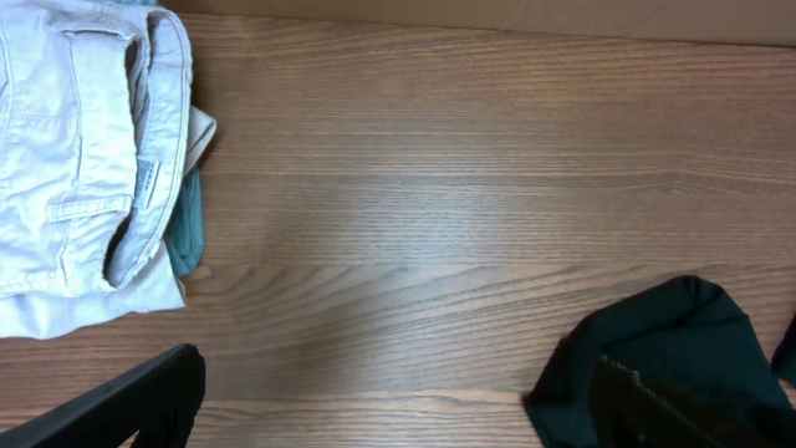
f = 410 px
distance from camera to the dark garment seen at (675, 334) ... 415 mm.
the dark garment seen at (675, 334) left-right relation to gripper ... Right.
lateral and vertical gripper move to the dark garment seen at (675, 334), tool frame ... Right: 287 mm and down: 212 mm.
